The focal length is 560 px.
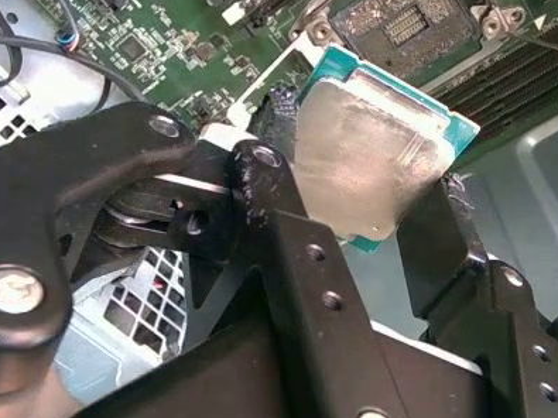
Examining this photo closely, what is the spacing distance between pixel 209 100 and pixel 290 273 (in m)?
0.241

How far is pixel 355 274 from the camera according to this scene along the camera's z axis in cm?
32.0

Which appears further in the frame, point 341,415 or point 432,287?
point 432,287

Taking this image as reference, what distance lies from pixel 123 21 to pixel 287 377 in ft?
0.843

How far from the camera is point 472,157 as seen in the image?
315 millimetres

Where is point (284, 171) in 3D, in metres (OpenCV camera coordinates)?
(0.001, -0.007, 0.112)

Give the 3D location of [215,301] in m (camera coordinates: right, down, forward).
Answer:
(-0.011, 0.016, 0.102)

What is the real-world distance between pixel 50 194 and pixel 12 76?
0.818 ft

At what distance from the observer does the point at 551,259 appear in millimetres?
236

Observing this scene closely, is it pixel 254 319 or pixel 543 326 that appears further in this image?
pixel 543 326

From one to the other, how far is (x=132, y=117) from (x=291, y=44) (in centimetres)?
18.5

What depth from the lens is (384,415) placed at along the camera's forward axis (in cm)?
6.5

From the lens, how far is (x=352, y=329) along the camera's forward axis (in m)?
0.075

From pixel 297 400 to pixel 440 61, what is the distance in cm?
25.0

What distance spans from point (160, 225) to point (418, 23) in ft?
0.691

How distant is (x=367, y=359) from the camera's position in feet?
0.234

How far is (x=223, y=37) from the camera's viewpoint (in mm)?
286

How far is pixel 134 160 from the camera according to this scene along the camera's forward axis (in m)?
0.094

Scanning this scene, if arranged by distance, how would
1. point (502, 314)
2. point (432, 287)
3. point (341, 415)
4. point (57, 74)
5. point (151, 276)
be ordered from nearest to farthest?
1. point (341, 415)
2. point (502, 314)
3. point (432, 287)
4. point (57, 74)
5. point (151, 276)

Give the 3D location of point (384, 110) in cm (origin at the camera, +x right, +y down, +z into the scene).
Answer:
(2.6, -2.4, 13.5)

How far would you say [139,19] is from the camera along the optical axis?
28.5cm

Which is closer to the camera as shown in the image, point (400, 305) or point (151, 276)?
point (400, 305)

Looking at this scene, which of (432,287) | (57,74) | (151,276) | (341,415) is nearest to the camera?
(341,415)
